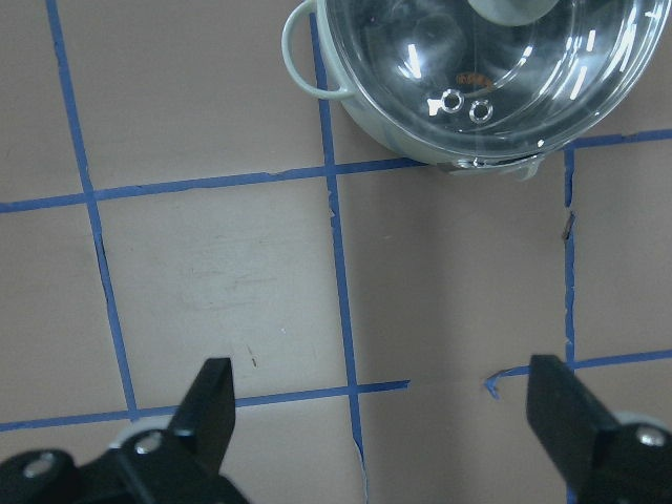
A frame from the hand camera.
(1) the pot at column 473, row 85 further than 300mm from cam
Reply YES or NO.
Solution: YES.
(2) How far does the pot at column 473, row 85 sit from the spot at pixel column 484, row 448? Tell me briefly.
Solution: Straight line: 394mm.
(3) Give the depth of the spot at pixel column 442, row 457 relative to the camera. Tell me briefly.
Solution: About 557mm.
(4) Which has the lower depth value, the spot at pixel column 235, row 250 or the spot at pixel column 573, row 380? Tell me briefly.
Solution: The spot at pixel column 573, row 380 is closer.
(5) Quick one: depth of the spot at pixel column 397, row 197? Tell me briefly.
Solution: Close to 497mm.
